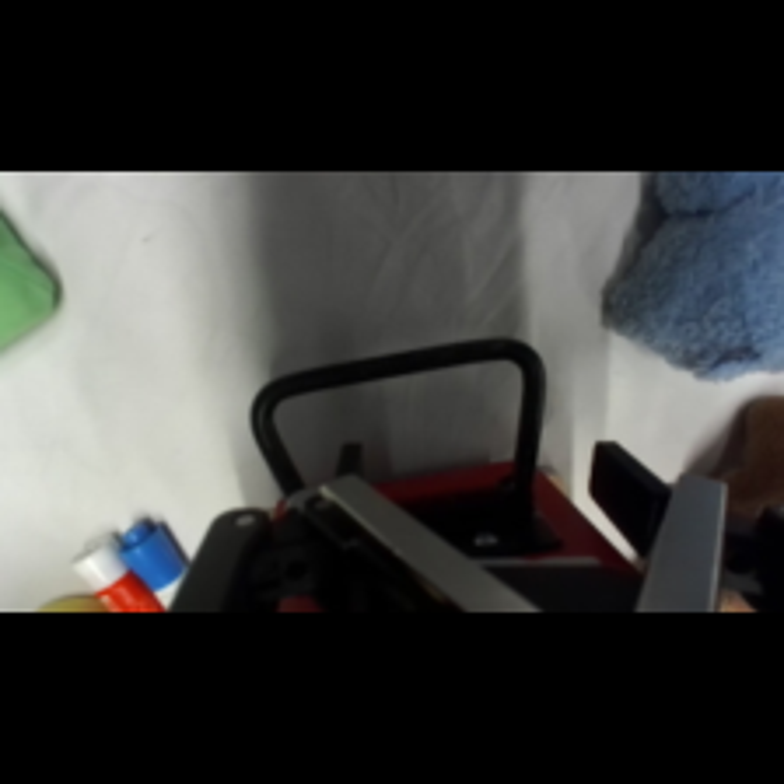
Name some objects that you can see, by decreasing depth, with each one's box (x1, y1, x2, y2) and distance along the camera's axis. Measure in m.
- blue marker: [119, 518, 189, 609], 0.194 m
- red and white tube: [74, 536, 164, 612], 0.191 m
- blue fluffy towel: [606, 172, 784, 382], 0.155 m
- green cloth: [0, 217, 56, 350], 0.155 m

